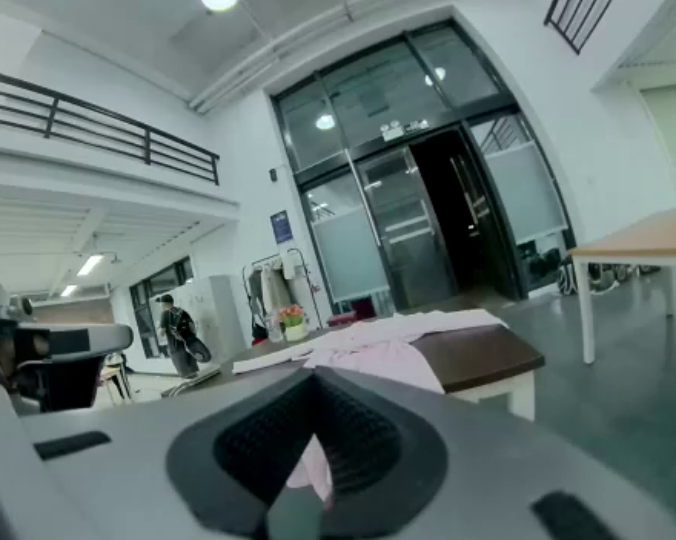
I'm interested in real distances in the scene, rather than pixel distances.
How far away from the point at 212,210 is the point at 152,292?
3890mm

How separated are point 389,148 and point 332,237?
1530 millimetres

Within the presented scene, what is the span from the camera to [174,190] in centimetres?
243.0

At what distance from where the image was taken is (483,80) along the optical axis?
259.1 cm

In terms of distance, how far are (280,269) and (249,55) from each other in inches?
138.53

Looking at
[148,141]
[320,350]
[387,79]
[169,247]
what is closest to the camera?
[320,350]

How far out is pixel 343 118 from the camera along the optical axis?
3.278 meters

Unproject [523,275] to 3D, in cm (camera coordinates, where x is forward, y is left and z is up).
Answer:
(261.4, -238.3, -9.4)

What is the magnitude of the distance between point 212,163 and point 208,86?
148.2 cm

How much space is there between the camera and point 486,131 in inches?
105.93

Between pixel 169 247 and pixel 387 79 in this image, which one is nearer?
pixel 387 79

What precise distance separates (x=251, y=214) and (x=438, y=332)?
3.385 m

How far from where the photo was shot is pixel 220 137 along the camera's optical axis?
11.761ft

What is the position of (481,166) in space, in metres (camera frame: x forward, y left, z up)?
(2.664, -1.909, 1.324)

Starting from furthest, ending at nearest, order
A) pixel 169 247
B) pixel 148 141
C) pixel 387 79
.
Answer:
pixel 169 247
pixel 387 79
pixel 148 141

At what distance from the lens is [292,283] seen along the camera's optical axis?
326.2cm

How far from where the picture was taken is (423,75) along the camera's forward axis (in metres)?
2.843

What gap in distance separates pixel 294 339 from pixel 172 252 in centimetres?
444.4

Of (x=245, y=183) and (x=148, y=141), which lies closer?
(x=148, y=141)

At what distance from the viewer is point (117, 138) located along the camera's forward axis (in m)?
1.784

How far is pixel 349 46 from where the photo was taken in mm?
2888

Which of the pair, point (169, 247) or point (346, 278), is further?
point (169, 247)

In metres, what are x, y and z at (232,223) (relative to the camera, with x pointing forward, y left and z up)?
(3.583, 1.753, 0.780)
